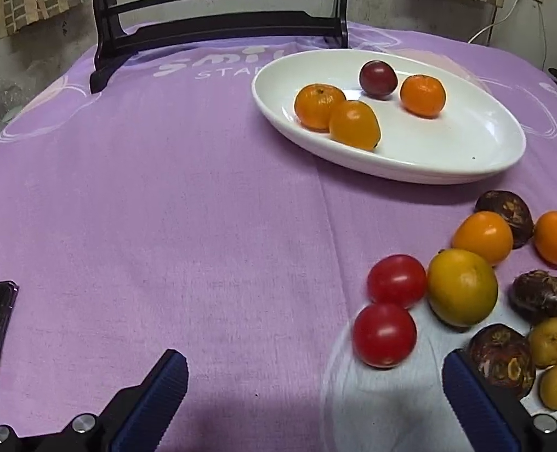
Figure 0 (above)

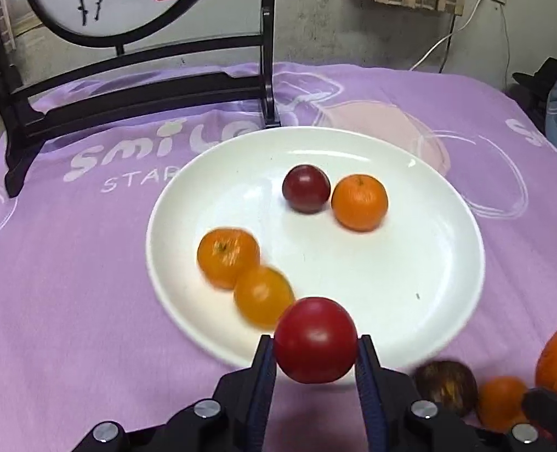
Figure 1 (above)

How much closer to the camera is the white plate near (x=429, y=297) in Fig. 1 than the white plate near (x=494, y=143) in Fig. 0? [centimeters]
4.2cm

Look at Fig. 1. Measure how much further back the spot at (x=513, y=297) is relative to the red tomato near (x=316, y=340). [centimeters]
12.2cm

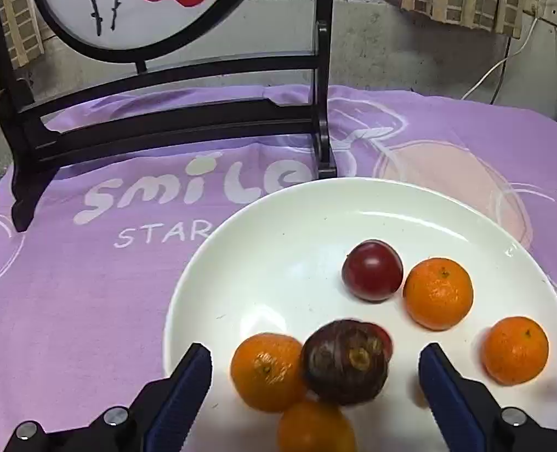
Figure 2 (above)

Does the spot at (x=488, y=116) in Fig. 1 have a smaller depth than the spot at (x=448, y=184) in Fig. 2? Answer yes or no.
no

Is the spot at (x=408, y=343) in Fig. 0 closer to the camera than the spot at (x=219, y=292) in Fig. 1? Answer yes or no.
yes

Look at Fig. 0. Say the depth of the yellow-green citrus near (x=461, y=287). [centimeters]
14.0cm

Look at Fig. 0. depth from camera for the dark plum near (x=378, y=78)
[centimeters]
29.6cm

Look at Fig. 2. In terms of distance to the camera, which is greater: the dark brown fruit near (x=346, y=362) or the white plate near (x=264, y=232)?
the white plate

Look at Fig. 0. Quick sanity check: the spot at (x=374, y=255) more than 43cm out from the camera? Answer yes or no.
no

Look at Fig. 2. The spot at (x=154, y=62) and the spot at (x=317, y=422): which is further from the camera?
the spot at (x=154, y=62)

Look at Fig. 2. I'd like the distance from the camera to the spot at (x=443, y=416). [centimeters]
7.9cm

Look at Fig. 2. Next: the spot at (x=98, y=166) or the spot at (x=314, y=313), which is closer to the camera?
the spot at (x=314, y=313)

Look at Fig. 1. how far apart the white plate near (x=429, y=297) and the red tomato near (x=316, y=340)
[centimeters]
15.4cm

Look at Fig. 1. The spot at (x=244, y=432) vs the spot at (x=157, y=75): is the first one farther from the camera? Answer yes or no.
no

